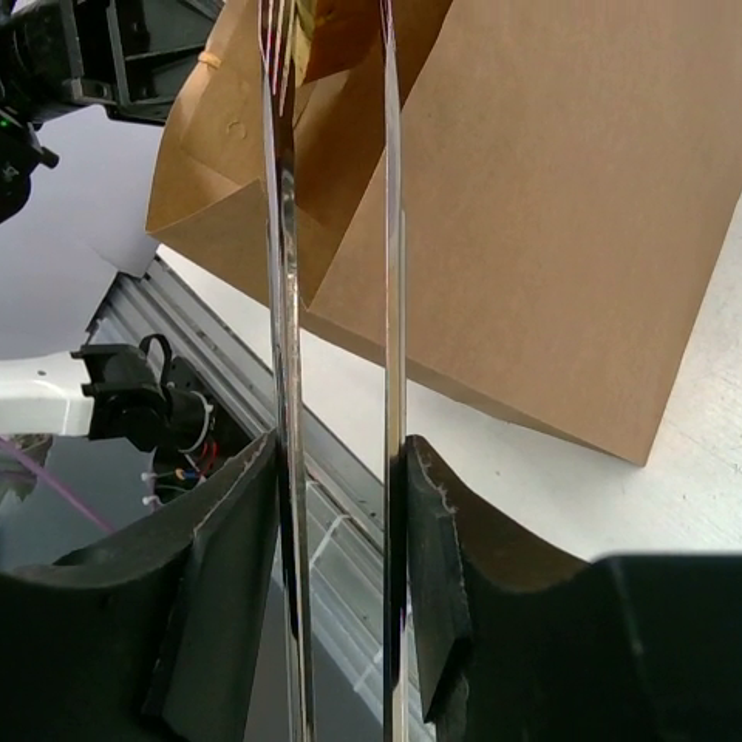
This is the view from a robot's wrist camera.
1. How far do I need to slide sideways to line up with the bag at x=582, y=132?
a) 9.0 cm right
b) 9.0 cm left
a
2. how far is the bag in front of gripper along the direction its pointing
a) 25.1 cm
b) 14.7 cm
b
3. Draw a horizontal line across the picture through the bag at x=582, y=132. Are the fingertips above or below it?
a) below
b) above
a
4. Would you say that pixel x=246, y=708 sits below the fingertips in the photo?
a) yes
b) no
a
